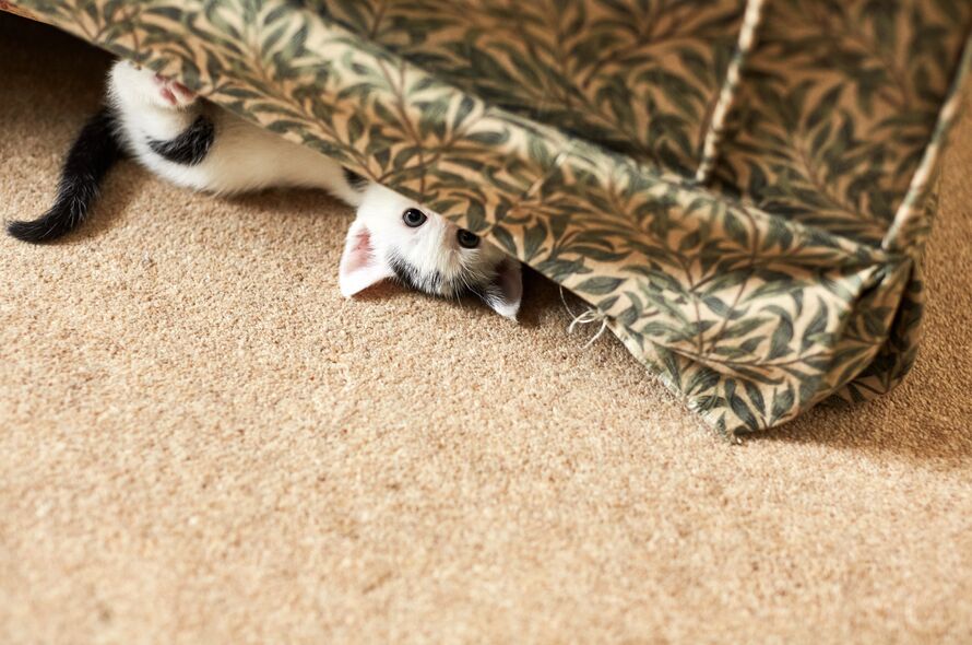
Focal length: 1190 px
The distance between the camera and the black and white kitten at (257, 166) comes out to 592 mm.
